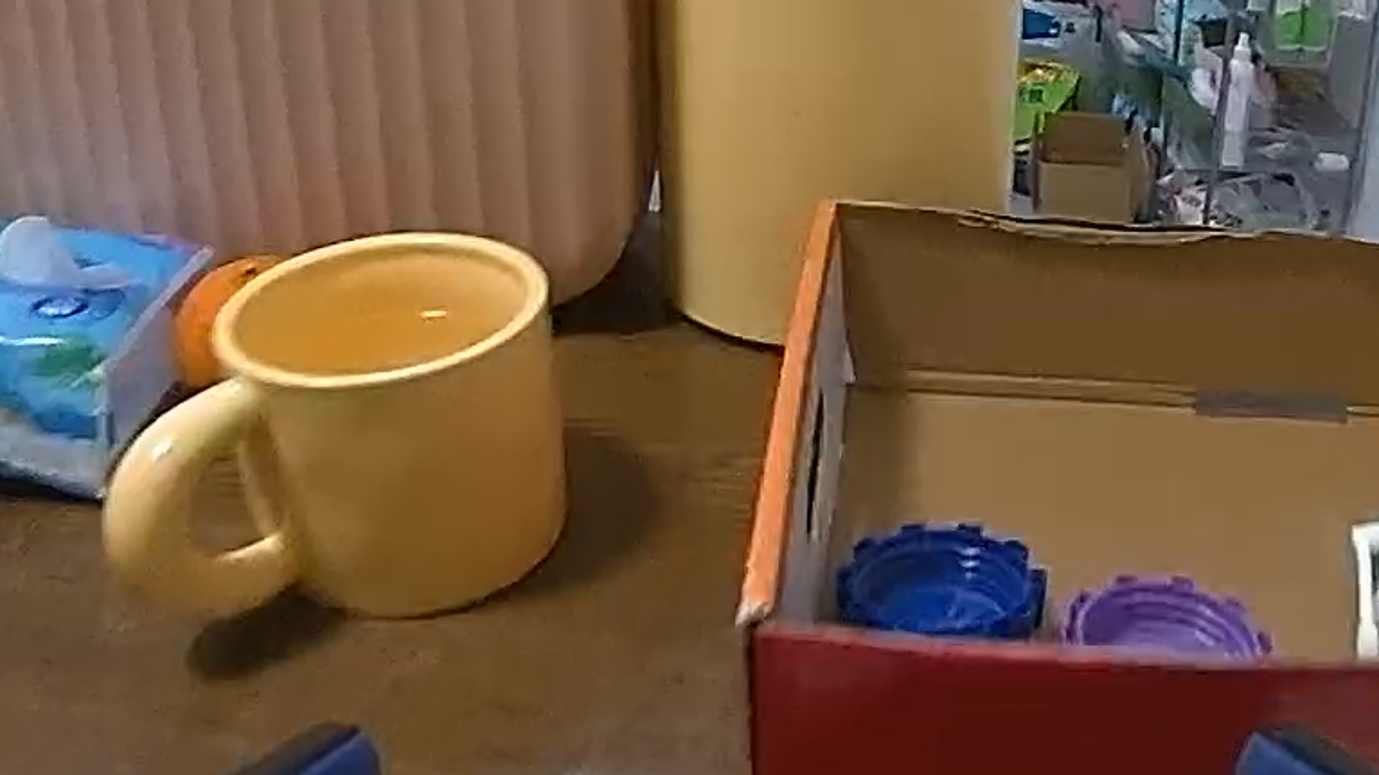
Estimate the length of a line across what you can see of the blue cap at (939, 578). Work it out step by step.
Real span: about 5.4 cm
Edge pixels: (841, 572), (1043, 585)
Apparent span = sqrt((1043 - 841)^2 + (585 - 572)^2) = 202 px
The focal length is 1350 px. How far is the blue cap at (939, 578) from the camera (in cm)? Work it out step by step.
Distance from the camera = focal length * real span / apparent span = 1350 * 5.4 / 202 = 36.1 cm
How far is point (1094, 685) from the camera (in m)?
0.25
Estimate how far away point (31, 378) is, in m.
0.38
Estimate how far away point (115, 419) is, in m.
0.40
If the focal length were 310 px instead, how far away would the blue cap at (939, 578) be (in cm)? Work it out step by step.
Distance from the camera = focal length * real span / apparent span = 310 * 5.4 / 202 = 8.3 cm
